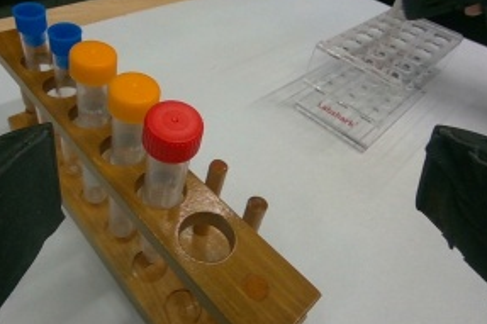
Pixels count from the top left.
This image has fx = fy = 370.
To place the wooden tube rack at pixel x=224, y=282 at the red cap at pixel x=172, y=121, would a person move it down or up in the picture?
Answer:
Up.
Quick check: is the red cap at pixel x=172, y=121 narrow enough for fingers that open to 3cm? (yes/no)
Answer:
Yes.
